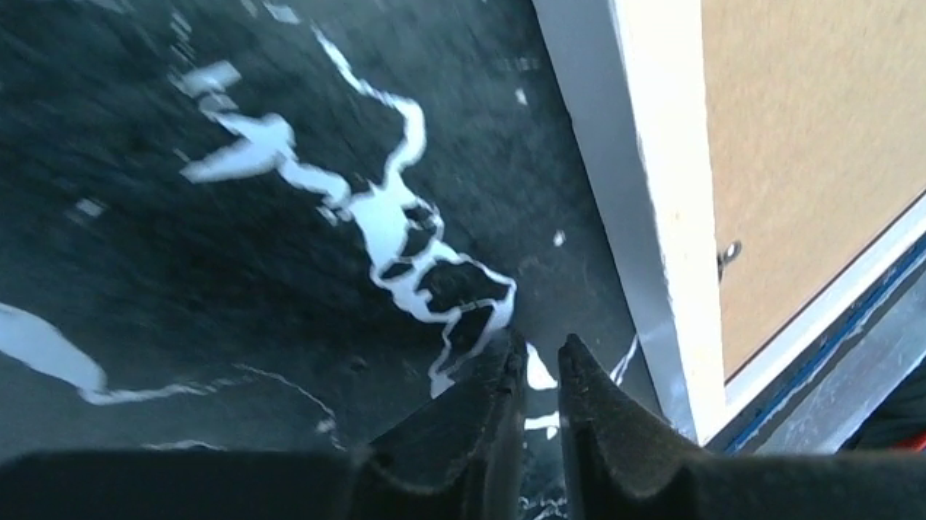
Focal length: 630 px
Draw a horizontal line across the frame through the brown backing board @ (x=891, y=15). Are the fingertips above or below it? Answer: below
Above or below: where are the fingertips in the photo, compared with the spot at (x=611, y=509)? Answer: above
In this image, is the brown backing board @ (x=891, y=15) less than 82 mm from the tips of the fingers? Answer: no
